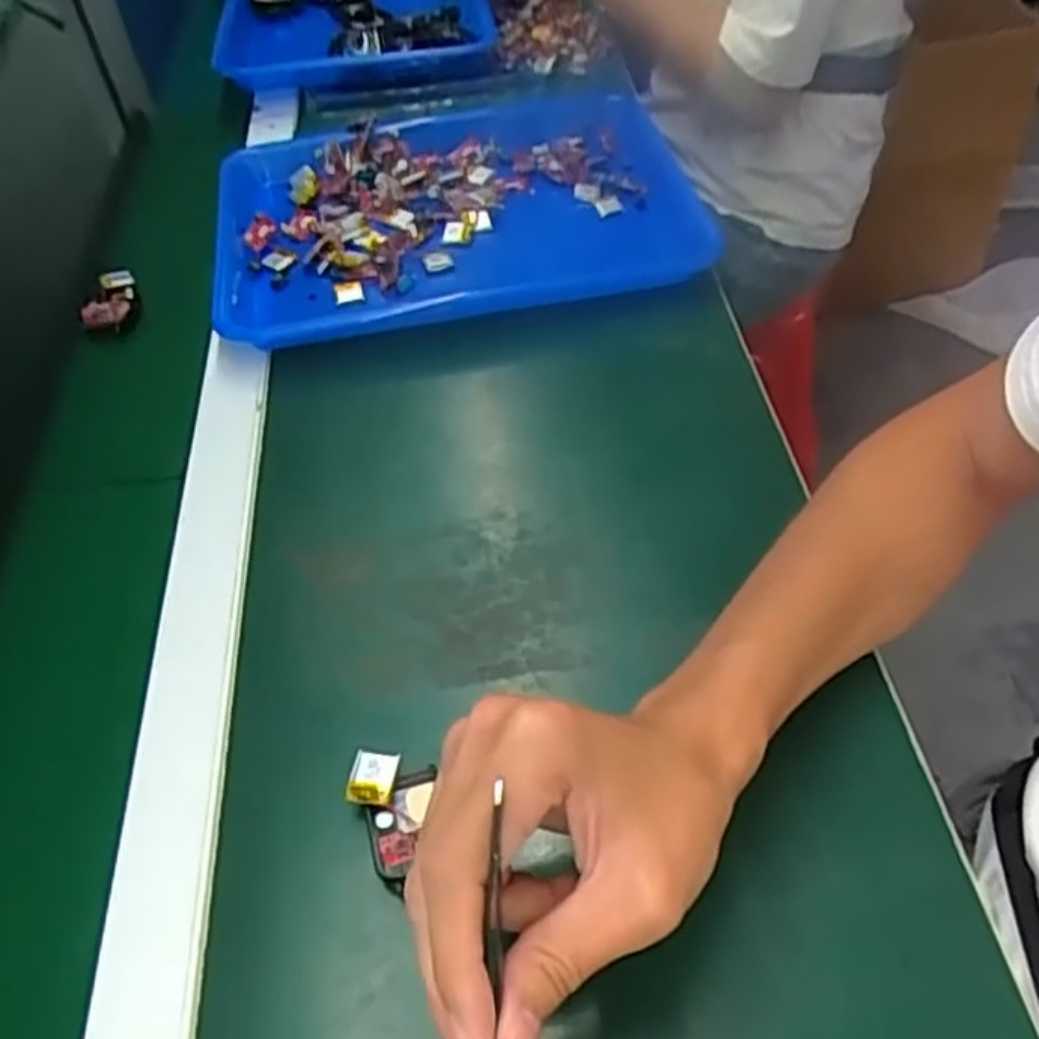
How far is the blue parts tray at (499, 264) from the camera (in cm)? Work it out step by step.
Endpoints: (210, 297), (711, 218)
Actual span: about 37.5 cm
Span in pixels = sqrt((711 - 210)^2 + (297 - 218)^2) = 507 px
Focal length: about 920 px
Distance from the camera = focal length * actual span / span in pixels = 920 * 37.5 / 507 = 68.0 cm
